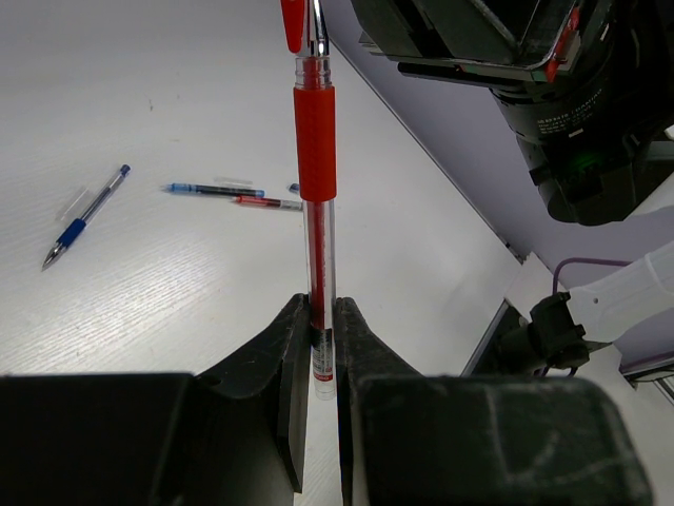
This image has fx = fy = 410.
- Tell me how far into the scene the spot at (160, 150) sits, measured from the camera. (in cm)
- Around 46.3 cm.
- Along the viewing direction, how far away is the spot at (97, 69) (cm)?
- Around 46.9 cm.
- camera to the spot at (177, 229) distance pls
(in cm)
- Around 42.6 cm.
